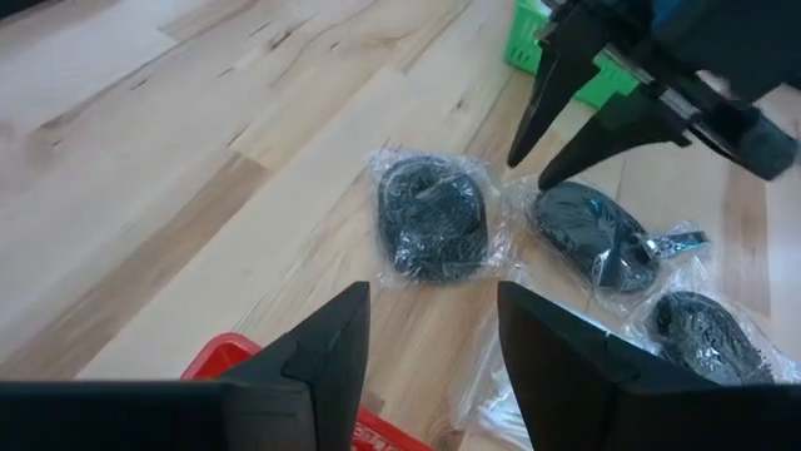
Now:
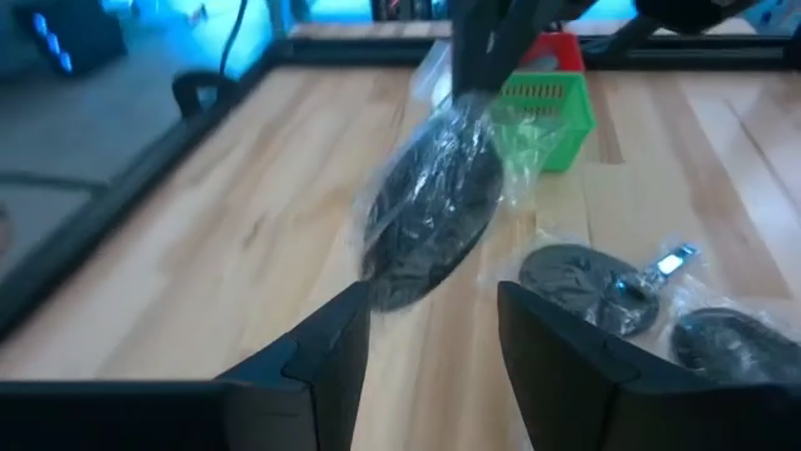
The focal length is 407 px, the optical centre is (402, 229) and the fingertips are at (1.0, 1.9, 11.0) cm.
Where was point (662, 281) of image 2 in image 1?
[673, 252]
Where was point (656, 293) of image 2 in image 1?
[662, 261]
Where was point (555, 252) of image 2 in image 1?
[579, 190]
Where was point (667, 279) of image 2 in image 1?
[677, 254]
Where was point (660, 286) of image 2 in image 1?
[669, 256]
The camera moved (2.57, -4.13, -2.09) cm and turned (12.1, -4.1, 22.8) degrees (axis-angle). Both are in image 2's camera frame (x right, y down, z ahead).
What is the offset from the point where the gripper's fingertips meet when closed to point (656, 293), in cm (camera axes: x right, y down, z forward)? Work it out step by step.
In image 1: (662, 261)
Lens distortion: small
Corrected for the turn = (662, 261) rotated by (-12.1, 4.1, -22.8) degrees = (717, 234)
Disparity in x = 717 - 656 = 61 px
Pixels from centre = 717 - 402 = 315 px
Depth = (focal length · move right - pixels from centre · move ahead) / disparity = (407 · 2.57 - 315 · (-2.09)) / 61 = (1045.99 - (-658.35)) / 61 = 1704.34 / 61 = 27.9 cm
Right of the camera ≈ 17.5 cm
Down from the camera ≈ 4.5 cm
From the fingertips = (right, down, depth) - fingertips = (17.5, 4.5, 27.9) - (1.0, 1.9, 11.0) = (16.5, 2.6, 16.9) cm
If I closed now, would that point be between the fingertips? no
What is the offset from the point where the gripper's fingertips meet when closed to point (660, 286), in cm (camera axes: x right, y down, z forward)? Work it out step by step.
In image 1: (669, 256)
Lens distortion: small
Corrected for the turn = (669, 256) rotated by (-12.1, 4.1, -22.8) degrees = (721, 226)
Disparity in x = 721 - 660 = 61 px
Pixels from centre = 721 - 402 = 319 px
Depth = (focal length · move right - pixels from centre · move ahead) / disparity = (407 · 2.57 - 319 · (-2.09)) / 61 = (1045.99 - (-666.71)) / 61 = 1712.7 / 61 = 28.1 cm
Right of the camera = (x - centre x) · depth / focal length = (660 - 402) · 28.1 / 407 = 17.8 cm
Down from the camera = (y - centre y) · depth / focal length = (286 - 229) · 28.1 / 407 = 3.9 cm
From the fingertips = (right, down, depth) - fingertips = (17.8, 3.9, 28.1) - (1.0, 1.9, 11.0) = (16.8, 2.0, 17.1) cm
If I closed now, would that point be between the fingertips? no
